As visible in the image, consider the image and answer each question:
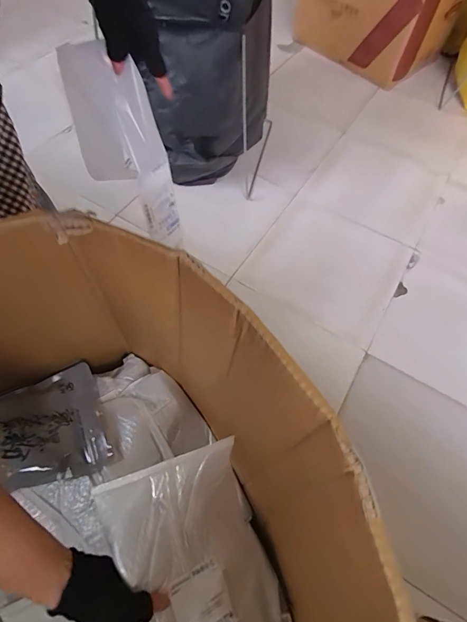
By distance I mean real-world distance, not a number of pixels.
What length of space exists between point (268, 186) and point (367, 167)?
450 mm

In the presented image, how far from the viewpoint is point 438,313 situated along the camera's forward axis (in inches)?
50.38

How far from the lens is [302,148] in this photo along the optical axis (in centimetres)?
162.3

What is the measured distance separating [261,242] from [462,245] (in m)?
0.759

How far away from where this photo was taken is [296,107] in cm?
173.5

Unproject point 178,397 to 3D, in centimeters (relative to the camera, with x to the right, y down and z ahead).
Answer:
(-9.8, 15.4, 66.9)

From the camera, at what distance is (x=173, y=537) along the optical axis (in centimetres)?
48.3

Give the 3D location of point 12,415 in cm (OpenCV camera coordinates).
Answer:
(-35.0, 16.6, 59.8)

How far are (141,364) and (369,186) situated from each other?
1255mm

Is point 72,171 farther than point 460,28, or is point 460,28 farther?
point 460,28

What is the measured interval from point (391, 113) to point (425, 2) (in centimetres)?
41.9

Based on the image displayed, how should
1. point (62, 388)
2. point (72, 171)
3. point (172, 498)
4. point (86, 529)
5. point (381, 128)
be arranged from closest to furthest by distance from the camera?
point (172, 498), point (86, 529), point (62, 388), point (72, 171), point (381, 128)

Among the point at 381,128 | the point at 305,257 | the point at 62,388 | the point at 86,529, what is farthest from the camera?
the point at 381,128

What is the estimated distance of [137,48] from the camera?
0.483 m

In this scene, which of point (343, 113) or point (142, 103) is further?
point (343, 113)

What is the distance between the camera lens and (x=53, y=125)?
1456 mm

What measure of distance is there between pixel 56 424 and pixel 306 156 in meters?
1.427

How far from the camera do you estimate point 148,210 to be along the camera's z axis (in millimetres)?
629

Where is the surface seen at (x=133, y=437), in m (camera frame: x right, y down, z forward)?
(-0.165, 0.210, 0.625)

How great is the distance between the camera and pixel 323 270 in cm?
126.4

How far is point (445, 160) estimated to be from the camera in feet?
5.329

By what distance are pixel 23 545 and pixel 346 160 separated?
165.6cm

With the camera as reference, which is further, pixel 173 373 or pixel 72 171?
pixel 72 171
